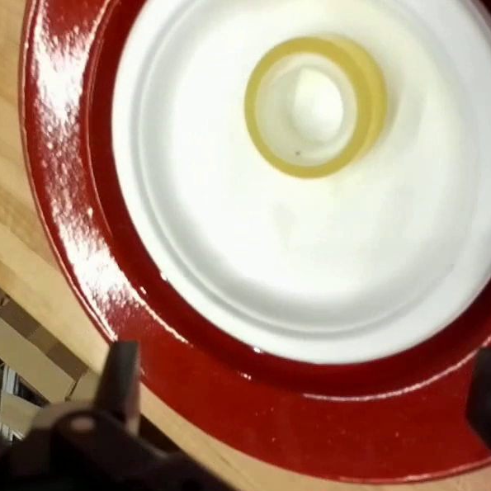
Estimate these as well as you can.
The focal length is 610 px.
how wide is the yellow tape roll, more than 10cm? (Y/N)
N.
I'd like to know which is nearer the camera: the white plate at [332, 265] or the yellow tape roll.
The yellow tape roll.
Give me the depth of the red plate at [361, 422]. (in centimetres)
25.7cm.
